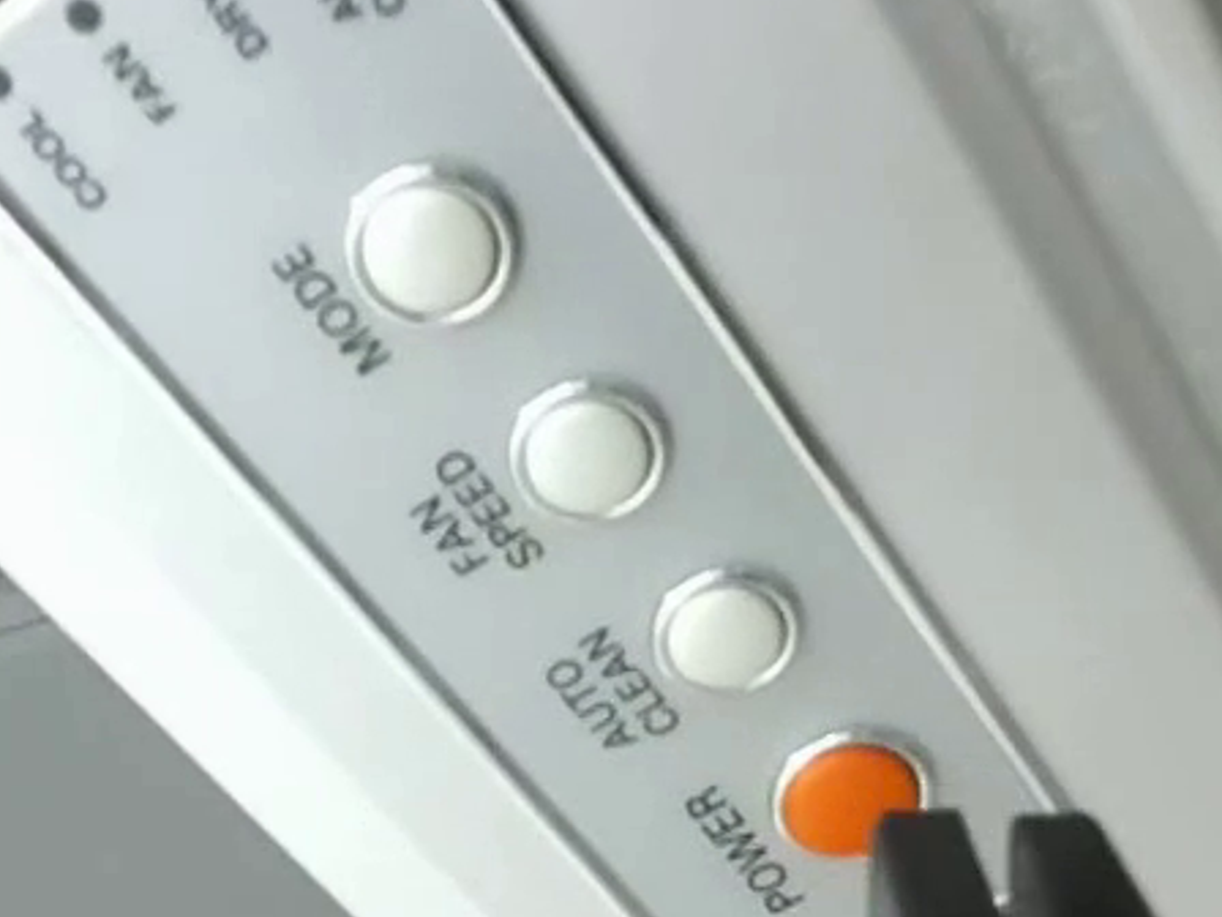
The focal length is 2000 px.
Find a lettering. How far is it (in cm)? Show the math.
Location: (312, 285)
Endpoints: (286, 253), (377, 366)
Size in the image = √((377 − 286)² + (366 − 253)²) = 145 px
Actual size ≈ 1.3 cm
Depth = focal length × actual size ÷ size in the image = 2000 × 1.3 ÷ 145 = 17.9 cm
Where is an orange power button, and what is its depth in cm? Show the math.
Location: (822, 790)
Endpoints: (791, 839), (895, 750)
Size in the image = √((895 − 791)² + (839 − 750)²) = 137 px
Actual size ≈ 1.5 cm
Depth = focal length × actual size ÷ size in the image = 2000 × 1.5 ÷ 137 = 21.9 cm
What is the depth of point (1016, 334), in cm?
19.0
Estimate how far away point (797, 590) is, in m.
0.203
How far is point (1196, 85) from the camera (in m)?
0.185
